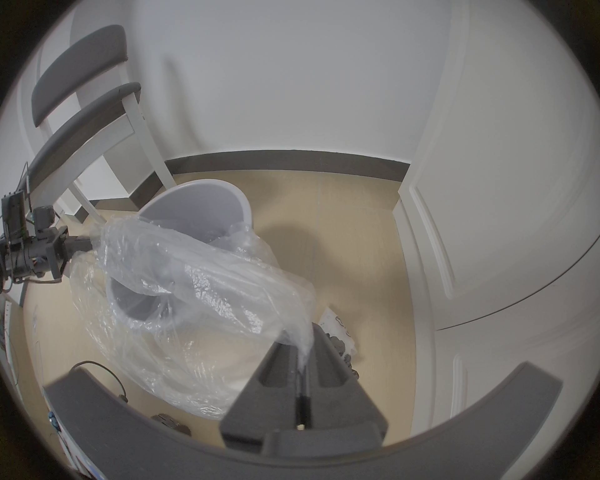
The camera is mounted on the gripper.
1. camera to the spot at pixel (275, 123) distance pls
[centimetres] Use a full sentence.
The spot at pixel (275, 123) appears at a camera distance of 51.2 centimeters.
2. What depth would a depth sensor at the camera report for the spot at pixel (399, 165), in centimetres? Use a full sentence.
The range from the camera to the spot at pixel (399, 165) is 56.1 centimeters.
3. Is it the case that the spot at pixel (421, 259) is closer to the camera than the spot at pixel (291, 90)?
Yes
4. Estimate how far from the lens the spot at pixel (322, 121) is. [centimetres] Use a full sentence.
The spot at pixel (322, 121) is at a depth of 48.8 centimeters.
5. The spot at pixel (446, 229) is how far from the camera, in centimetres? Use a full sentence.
Seen from the camera, the spot at pixel (446, 229) lies at a depth of 23.6 centimeters.
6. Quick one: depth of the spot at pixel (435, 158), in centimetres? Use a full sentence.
The camera sees the spot at pixel (435, 158) at a depth of 26.1 centimeters.
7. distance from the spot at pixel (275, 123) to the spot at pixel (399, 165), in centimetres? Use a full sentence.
The spot at pixel (399, 165) lies at a distance from the spot at pixel (275, 123) of about 51.4 centimeters.
